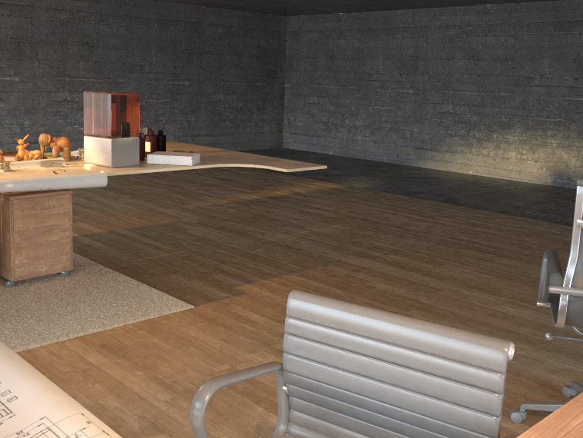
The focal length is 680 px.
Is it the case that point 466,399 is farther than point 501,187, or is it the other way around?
point 501,187

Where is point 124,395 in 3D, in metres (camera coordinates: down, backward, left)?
(0.73, -2.85, 0.69)

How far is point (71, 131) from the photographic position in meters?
10.5

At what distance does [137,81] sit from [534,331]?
8.83 metres

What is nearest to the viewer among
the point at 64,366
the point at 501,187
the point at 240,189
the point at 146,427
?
the point at 146,427

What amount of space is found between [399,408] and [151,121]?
10.6 metres

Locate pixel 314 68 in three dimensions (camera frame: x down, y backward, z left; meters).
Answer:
(-2.87, -12.79, -0.44)

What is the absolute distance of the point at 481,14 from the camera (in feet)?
33.3

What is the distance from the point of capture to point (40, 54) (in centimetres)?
993

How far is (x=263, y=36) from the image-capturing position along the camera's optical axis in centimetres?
1282

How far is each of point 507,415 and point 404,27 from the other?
936cm

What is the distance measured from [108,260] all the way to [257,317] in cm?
152

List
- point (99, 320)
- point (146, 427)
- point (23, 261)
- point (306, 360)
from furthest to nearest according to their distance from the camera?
point (23, 261) → point (99, 320) → point (146, 427) → point (306, 360)

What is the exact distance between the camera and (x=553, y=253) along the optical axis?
2.61 m

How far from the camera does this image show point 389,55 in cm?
1149

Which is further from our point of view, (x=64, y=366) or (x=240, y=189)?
(x=240, y=189)

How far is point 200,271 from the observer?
4.63 metres

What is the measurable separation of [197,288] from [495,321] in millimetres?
1788

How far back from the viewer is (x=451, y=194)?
28.3ft

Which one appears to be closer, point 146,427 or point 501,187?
point 146,427

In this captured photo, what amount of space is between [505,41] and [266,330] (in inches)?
309

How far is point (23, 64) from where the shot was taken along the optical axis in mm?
9787

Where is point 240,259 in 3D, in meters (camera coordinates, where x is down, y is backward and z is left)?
(0.29, -4.97, 0.38)
